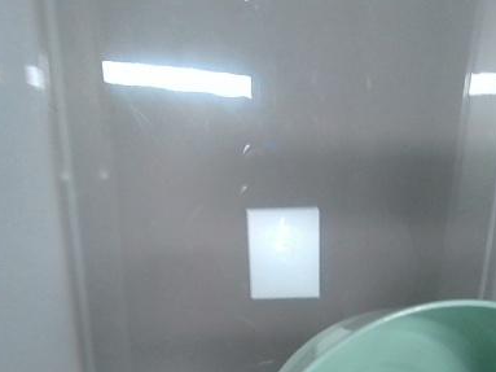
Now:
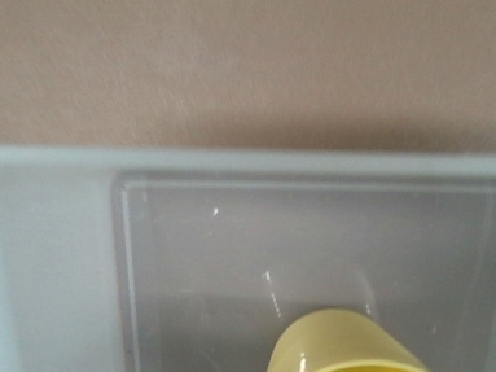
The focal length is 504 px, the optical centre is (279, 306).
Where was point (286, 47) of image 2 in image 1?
out of view
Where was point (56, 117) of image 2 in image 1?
out of view
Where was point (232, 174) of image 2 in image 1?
out of view
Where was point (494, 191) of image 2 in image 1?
out of view
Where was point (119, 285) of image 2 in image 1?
[42, 38]
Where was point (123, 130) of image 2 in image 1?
out of view
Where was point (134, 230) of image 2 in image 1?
out of view
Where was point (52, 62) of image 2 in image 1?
out of view
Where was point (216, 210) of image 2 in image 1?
out of view
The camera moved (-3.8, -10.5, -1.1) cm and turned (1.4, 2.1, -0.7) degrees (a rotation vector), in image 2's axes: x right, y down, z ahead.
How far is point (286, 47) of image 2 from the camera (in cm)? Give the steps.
In image 1: out of view, so can't triangulate
Depth: about 20.3 cm
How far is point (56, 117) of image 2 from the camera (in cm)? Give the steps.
In image 1: out of view, so can't triangulate
Depth: about 20.8 cm
